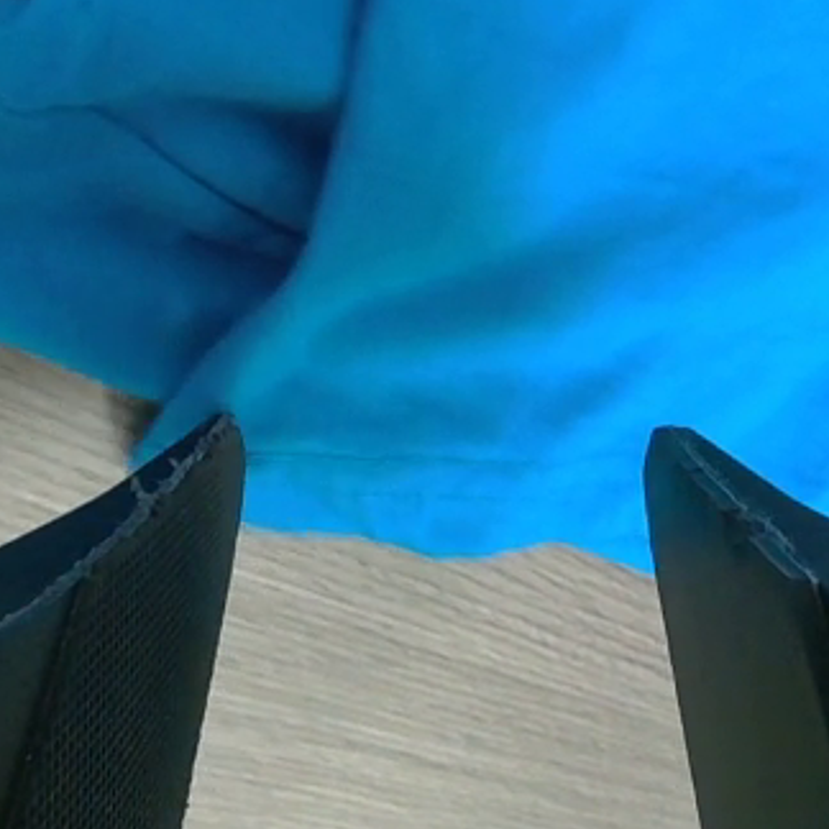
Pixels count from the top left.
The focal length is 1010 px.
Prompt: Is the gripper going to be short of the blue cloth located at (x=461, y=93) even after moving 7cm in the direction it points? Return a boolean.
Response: false

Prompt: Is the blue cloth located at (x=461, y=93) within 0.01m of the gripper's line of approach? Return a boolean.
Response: false

